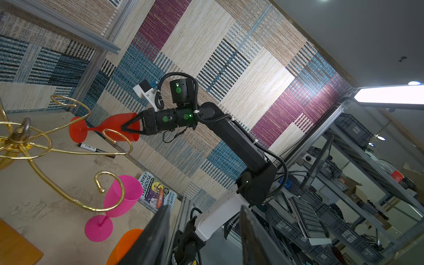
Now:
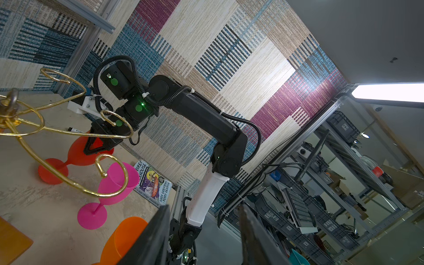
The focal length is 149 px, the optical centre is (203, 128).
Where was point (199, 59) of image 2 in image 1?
[199, 72]
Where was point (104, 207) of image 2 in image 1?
[110, 219]
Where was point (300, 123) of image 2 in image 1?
[303, 129]
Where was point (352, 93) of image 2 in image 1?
[355, 97]
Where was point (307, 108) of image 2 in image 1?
[309, 114]
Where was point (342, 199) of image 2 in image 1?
[360, 206]
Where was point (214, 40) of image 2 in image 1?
[212, 53]
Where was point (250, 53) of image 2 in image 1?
[248, 64]
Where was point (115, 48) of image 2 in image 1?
[120, 67]
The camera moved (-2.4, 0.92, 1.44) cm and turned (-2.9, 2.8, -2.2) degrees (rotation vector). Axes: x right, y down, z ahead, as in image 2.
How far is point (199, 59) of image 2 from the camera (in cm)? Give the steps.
Same point in image 1: (199, 72)
Lens distortion: small, but non-square pixels can throw off triangulation
Estimated depth ≈ 67.2 cm
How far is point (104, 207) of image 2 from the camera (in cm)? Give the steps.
Same point in image 1: (110, 219)
Lens distortion: small, but non-square pixels can throw off triangulation
Estimated depth ≈ 47.1 cm
